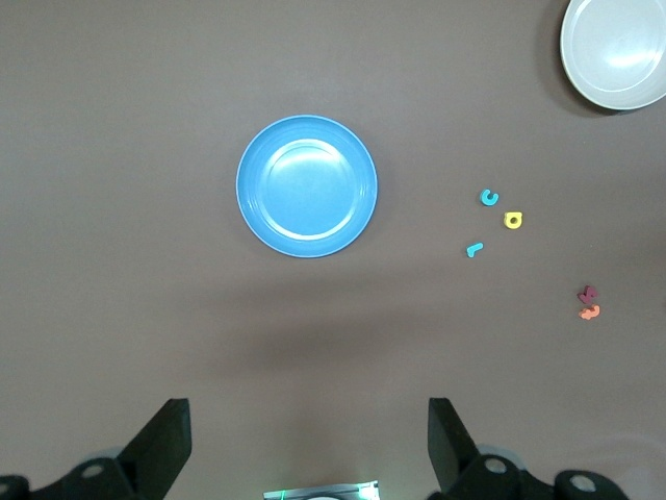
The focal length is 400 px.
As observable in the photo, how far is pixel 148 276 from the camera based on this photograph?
1.973ft

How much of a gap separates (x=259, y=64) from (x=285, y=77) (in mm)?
40

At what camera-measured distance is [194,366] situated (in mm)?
630

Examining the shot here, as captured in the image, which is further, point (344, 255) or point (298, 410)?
point (298, 410)

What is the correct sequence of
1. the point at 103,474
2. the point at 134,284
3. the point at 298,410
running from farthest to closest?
1. the point at 298,410
2. the point at 134,284
3. the point at 103,474

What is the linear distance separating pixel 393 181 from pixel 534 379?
1.322 feet

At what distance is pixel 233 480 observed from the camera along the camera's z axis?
0.671 m

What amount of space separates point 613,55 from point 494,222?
0.930ft

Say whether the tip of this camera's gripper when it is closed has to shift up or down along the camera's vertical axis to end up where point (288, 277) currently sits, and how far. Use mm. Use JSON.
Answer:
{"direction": "up", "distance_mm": 27}

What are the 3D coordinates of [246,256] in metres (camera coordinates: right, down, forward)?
(-0.135, 0.003, 0.603)

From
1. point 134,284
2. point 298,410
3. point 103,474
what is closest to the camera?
point 103,474

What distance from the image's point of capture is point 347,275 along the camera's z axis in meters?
0.616

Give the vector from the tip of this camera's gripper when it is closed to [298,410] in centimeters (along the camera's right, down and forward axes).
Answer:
(-5.2, 19.1, 48.8)

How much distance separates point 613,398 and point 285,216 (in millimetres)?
626

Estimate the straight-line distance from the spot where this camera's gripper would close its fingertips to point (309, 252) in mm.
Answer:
430

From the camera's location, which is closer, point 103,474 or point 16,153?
point 103,474

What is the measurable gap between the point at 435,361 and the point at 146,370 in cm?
45.8

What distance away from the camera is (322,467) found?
674 millimetres

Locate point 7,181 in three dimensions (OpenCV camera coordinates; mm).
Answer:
(-466, -103, 567)

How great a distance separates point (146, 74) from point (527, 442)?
82.8 centimetres

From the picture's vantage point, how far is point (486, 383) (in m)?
0.660

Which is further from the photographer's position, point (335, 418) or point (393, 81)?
point (335, 418)

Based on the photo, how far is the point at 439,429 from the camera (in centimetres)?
13.3

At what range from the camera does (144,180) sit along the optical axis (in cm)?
57.6

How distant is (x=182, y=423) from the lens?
14.3 cm

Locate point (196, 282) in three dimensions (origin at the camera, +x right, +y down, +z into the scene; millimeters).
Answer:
(-211, 42, 607)

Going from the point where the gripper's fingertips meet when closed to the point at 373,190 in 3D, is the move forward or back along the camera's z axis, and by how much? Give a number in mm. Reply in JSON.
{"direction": "forward", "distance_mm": 407}
